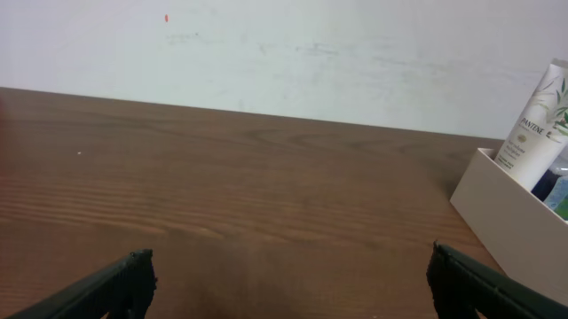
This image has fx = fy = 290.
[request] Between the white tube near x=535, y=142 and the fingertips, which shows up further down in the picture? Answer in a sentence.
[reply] In the picture, the fingertips appear further down.
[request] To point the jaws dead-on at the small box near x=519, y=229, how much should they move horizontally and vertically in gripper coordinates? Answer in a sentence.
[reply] The alignment correction needed for the small box near x=519, y=229 in the end effector's frame is 24.9 cm right and 12.8 cm down.
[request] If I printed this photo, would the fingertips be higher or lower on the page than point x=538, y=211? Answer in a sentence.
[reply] In the photo, the fingertips appear lower than point x=538, y=211.
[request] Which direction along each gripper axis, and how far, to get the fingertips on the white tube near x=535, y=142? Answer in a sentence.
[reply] You'd move 27.2 cm right, 4.7 cm down and 21.8 cm forward.
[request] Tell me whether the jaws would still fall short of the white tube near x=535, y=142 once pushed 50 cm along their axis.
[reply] no
